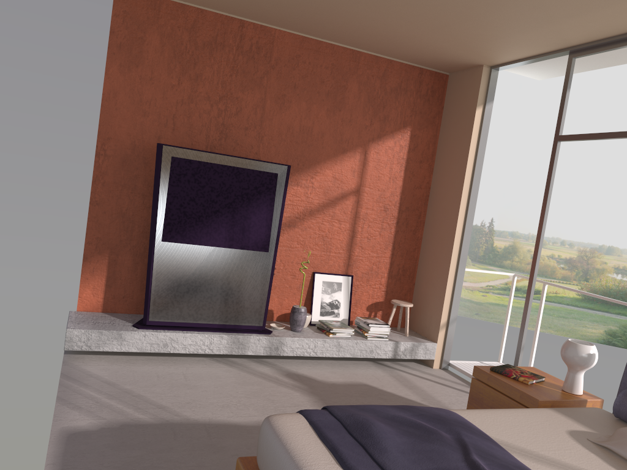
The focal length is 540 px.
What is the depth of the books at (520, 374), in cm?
381.2
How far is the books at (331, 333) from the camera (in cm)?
546.5
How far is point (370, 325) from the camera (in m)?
5.572
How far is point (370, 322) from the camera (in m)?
5.582
